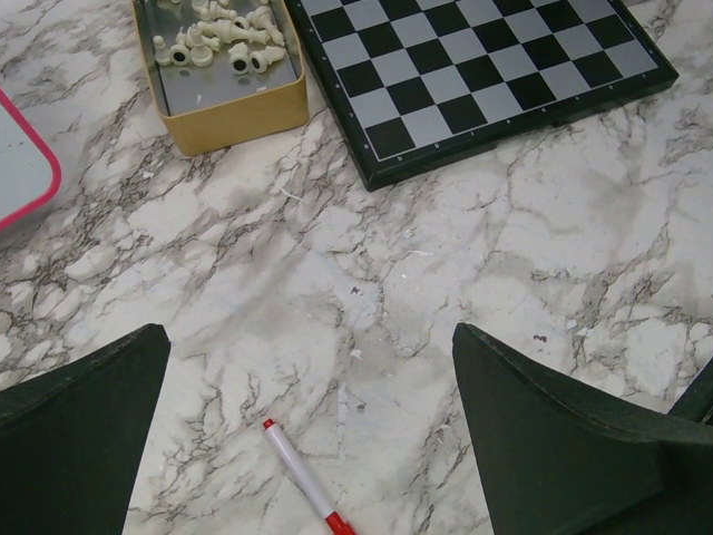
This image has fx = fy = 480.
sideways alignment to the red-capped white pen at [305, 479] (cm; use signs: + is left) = 0.9
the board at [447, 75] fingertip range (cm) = 33.0
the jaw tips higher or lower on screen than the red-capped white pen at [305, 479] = higher
